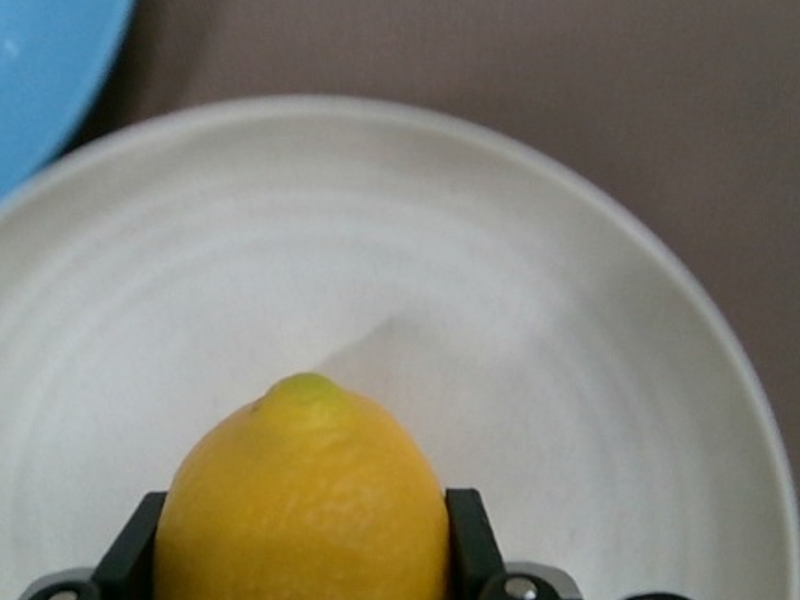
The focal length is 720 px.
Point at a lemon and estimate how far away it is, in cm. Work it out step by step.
Position in the image: (302, 534)
Edge pixels: (156, 537), (449, 537)
Size in pixels = 449 − 156 = 293 px
Physical size ≈ 5.3 cm
Depth = focal length × physical size / size in pixels = 720 × 5.3 / 293 = 13.0 cm
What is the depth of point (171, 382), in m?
0.179
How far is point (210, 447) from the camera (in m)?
0.135
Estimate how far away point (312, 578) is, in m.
0.117
